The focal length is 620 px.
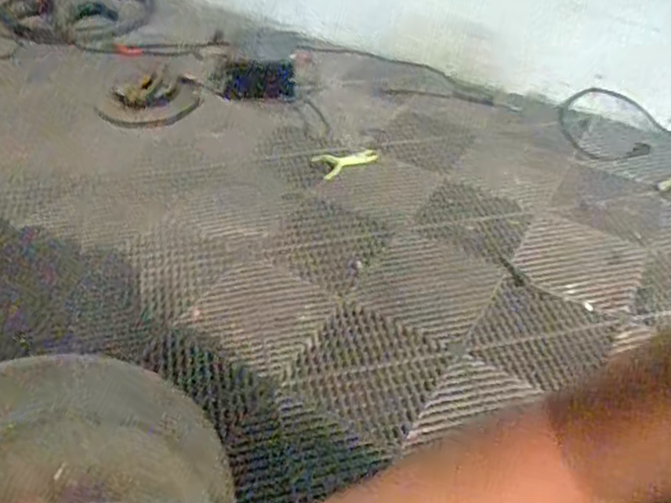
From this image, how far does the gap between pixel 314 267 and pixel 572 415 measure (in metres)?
0.703

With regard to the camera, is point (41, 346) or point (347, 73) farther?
point (347, 73)

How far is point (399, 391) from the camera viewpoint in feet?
2.841

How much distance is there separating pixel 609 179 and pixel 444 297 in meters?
0.429

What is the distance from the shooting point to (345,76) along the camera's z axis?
1.285m

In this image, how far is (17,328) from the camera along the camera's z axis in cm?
88.2

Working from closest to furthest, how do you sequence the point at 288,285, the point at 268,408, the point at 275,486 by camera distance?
the point at 275,486
the point at 268,408
the point at 288,285

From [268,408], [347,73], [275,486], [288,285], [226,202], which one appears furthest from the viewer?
[347,73]

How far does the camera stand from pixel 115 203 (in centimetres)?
109.9

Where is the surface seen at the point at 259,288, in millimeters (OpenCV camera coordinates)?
(-121, 59, 986)

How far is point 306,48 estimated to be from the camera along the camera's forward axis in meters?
1.391

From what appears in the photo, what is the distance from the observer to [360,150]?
3.991 ft

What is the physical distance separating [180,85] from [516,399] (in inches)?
34.55

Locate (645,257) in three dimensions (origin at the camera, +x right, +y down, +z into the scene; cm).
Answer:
(51.2, 1.0, 103.0)

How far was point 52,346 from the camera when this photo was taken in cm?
87.6

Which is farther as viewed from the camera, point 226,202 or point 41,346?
point 226,202

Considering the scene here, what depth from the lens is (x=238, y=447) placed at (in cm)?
80.3

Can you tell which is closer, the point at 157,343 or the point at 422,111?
the point at 157,343

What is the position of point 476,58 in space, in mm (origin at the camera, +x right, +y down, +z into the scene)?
(287, -392, 1267)

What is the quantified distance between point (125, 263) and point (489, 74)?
88.8cm

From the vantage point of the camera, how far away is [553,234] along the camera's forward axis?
1.089m

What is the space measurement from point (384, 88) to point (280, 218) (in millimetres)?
405

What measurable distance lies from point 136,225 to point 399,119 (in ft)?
2.004
